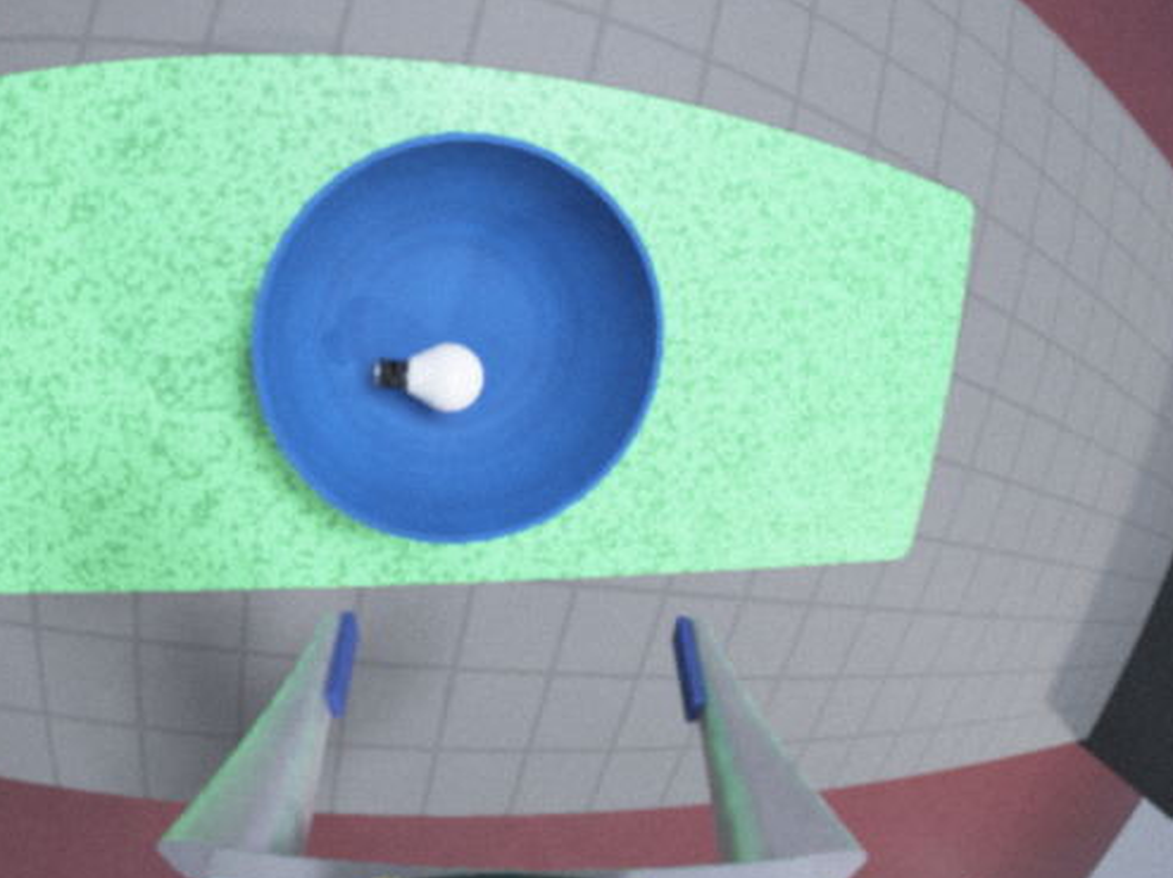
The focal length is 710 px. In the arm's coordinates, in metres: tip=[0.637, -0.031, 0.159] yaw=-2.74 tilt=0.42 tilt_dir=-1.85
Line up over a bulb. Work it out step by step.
Bulb: pixel (434, 377)
Spot straight below the gripper: (422, 449)
Offset right in the picture ~ 0.003 m
Offset up in the picture ~ 0.031 m
Picture right, in the arm's axes = (cos(yaw), sin(yaw)) = (cos(-2.74), sin(-2.74)) = (-0.920, -0.391)
Picture up, in the arm's axes = (-sin(yaw), cos(yaw)) = (0.391, -0.920)
Move = offset right * picture right + offset up * picture up = 0.003 * (-0.920, -0.391) + 0.031 * (0.391, -0.920) = (0.009, -0.030) m
New position = tip + move = (0.637, -0.031) + (0.009, -0.030) = (0.646, -0.061) m
Distance to move = sqrt(0.009**2 + (-0.030)**2) = 0.031 m
Already lined up (within 0.02 m)? 0.031 >= 0.02, so no
